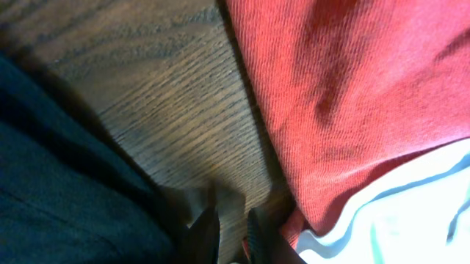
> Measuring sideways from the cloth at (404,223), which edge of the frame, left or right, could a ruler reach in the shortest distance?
right
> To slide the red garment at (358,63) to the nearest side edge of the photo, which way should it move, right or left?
right
